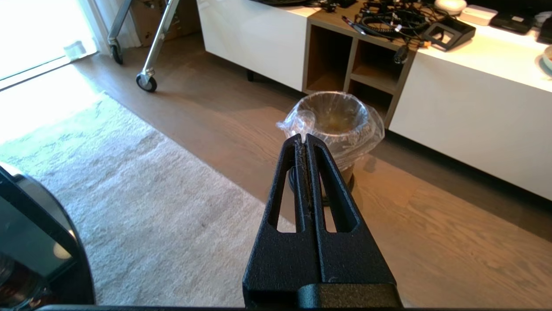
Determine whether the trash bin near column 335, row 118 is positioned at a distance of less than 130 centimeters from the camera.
Yep
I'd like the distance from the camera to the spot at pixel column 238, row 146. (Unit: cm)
117.1 centimeters
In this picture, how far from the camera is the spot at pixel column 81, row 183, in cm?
103.7 centimeters
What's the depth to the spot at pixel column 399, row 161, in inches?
43.1 inches
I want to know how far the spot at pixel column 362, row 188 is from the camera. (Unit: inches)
39.8 inches
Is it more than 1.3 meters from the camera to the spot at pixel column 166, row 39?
Yep
